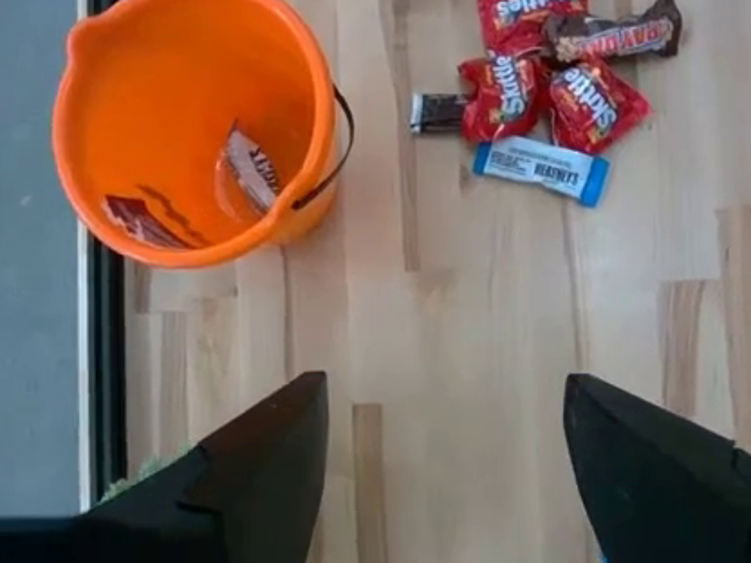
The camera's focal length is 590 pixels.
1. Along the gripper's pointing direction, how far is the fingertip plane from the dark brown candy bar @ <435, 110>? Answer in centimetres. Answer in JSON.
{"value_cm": 35.5}
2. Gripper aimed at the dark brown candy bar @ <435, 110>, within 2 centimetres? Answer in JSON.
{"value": false}
